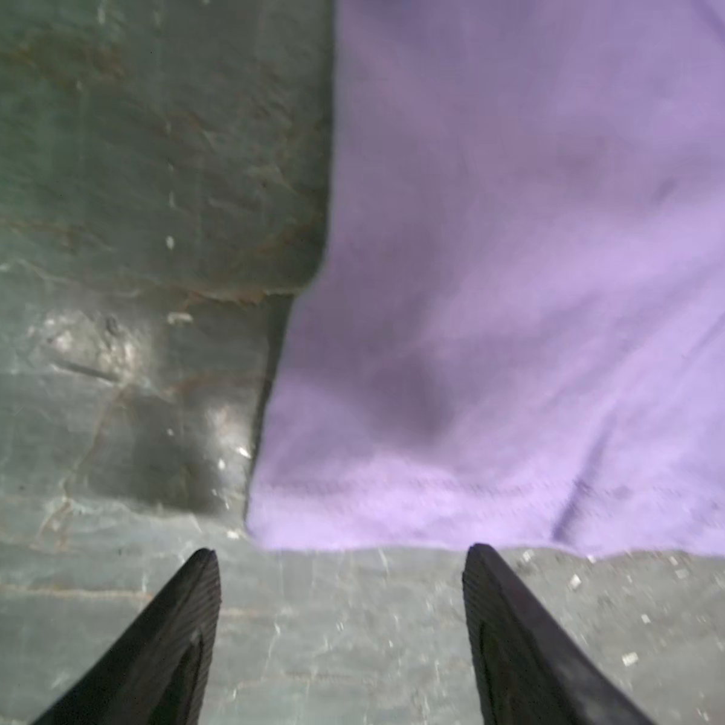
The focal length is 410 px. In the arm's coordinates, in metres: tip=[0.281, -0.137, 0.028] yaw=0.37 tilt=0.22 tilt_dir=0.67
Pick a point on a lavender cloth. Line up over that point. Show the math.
Lavender cloth: at (628, 237)
Spot straight below the gripper: (323, 511)
Gap right in the image ≈ 0.073 m
Gap up in the image ≈ 0.069 m
Image right, in the arm's axes = (cos(yaw), sin(yaw)) = (cos(0.37), sin(0.37)) = (0.932, 0.362)
Image up, in the arm's axes = (-sin(yaw), cos(yaw)) = (-0.362, 0.932)
Move = gap right · image right + gap up · image up = 0.073 · (0.932, 0.362) + 0.069 · (-0.362, 0.932) = (0.043, 0.091) m
New position = tip + move = (0.281, -0.137) + (0.043, 0.091) = (0.324, -0.046) m
Length of the move = √(0.043² + 0.091²) = 0.101 m
Lined up before moving (within 0.02 m)? 0.101 ≥ 0.02, so no
